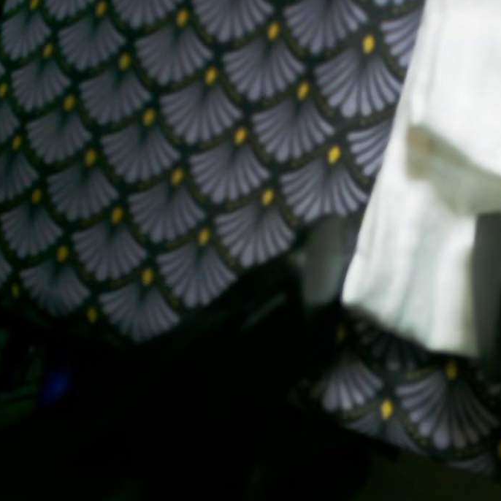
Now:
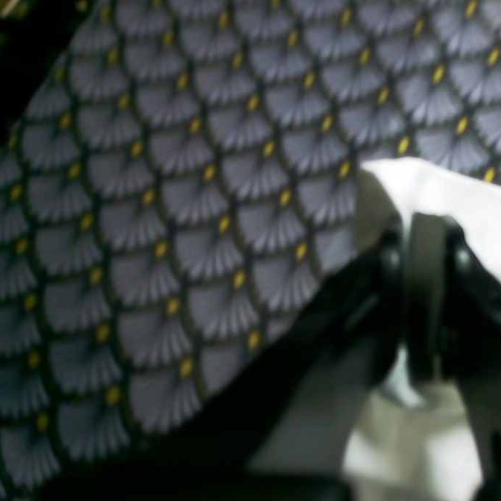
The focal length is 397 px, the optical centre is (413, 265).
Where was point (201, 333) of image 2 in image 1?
[252, 92]
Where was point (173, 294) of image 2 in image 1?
[214, 62]
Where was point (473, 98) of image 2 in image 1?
out of view
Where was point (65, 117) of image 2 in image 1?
out of view
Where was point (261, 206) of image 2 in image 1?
out of view
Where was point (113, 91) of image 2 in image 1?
out of view
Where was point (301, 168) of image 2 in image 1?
out of view
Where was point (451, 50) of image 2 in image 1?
out of view
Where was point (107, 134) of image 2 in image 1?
out of view
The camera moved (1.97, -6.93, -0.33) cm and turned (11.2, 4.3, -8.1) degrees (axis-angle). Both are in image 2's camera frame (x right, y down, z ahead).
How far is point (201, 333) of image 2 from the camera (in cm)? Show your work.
Same point in image 1: (252, 92)
Lens distortion: small
Without the rotation = (252, 92) rotated by (-11.2, -4.3, 8.1) degrees = (249, 153)
Disparity in y = 153 - 333 = -180 px
Pixels from centre = 153 - 265 = -112 px
Depth = (focal length * move down - pixels from centre * move ahead) / disparity = (397 * (-6.93) - (-112) * (-0.33)) / (-180) = (-2751.21 - 36.96) / (-180) = -2788.17 / (-180) = 15.5 cm
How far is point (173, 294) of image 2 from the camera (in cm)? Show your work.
Same point in image 1: (214, 62)
Lens distortion: small
Without the rotation = (214, 62) rotated by (-11.2, -4.3, 8.1) degrees = (218, 120)
Disparity in y = 120 - 294 = -174 px
Pixels from centre = 120 - 265 = -145 px
Depth = (focal length * move down - pixels from centre * move ahead) / disparity = (397 * (-6.93) - (-145) * (-0.33)) / (-174) = (-2751.21 - 47.85) / (-174) = -2799.06 / (-174) = 16.1 cm
